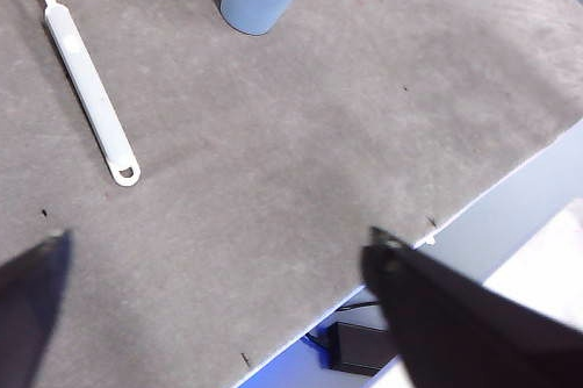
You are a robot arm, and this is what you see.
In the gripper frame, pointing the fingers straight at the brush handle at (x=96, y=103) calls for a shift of 91 mm left and 40 mm down.
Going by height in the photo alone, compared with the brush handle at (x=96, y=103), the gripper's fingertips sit lower.
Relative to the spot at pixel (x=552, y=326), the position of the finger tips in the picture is higher.
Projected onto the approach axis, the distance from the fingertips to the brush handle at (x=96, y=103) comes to 261 mm.
